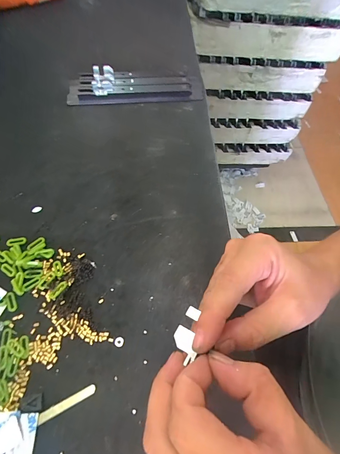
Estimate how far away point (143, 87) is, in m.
0.406
